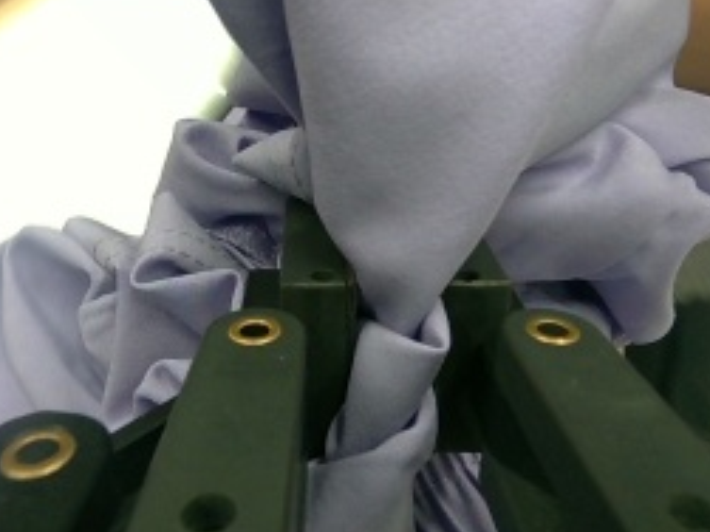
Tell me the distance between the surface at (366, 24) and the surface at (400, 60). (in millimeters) 6
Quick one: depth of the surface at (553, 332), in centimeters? 7.9
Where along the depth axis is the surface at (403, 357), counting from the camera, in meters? 0.081
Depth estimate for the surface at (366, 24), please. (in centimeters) 7.6
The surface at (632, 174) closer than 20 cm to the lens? Yes
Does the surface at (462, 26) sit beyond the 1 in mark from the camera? Yes
